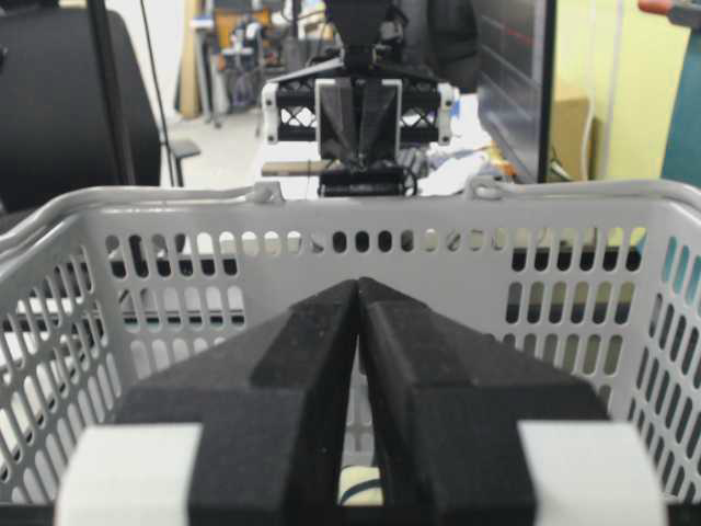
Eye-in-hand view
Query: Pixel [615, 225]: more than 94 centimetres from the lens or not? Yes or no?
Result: No.
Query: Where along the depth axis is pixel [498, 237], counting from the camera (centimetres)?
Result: Depth: 49.9 centimetres.
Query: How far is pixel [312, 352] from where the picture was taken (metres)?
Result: About 0.108 metres.
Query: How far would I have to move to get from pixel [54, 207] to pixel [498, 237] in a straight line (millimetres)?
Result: My estimate is 313 millimetres.
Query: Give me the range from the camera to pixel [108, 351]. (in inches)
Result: 21.1 inches or so.
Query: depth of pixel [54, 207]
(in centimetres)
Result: Maybe 49.9 centimetres.
